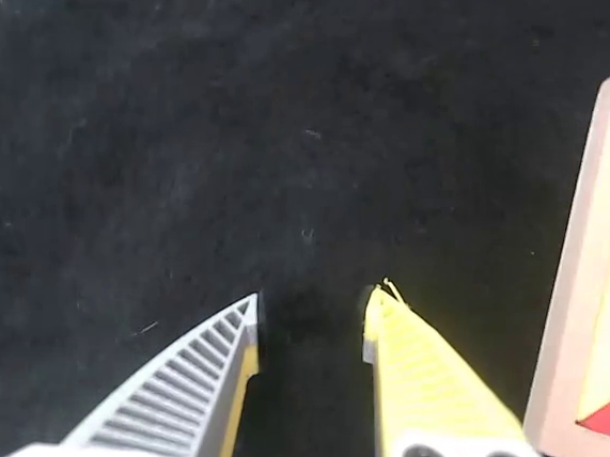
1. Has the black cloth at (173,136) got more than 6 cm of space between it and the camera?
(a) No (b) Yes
b
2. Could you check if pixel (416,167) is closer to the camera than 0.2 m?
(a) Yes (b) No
a
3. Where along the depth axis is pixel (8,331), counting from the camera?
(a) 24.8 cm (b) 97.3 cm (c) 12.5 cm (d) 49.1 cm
c
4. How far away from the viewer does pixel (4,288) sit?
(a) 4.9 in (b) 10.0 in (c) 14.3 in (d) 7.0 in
a
